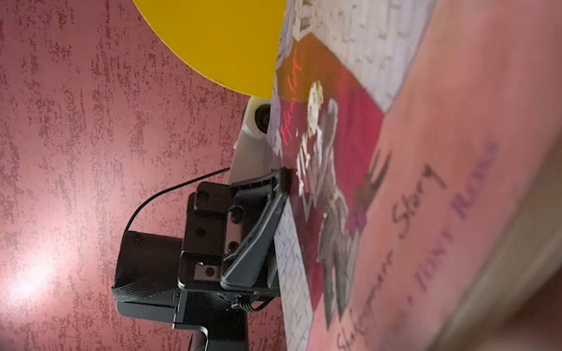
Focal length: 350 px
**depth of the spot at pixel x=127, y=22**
About 55.1 cm.

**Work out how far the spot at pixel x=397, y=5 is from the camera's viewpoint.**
About 7.7 cm.

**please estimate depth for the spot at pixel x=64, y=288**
About 68.9 cm.

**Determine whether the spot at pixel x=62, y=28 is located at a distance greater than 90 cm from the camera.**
No.

